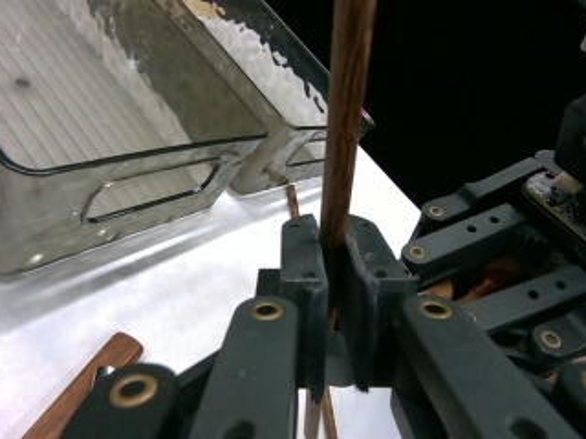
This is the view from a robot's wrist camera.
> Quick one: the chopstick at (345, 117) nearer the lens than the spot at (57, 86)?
yes
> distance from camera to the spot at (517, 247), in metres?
0.150 m
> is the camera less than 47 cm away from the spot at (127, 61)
yes
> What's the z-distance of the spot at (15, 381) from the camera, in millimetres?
162 mm
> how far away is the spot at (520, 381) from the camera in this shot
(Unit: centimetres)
5.2 cm
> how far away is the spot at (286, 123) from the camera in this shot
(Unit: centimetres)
27.5 cm
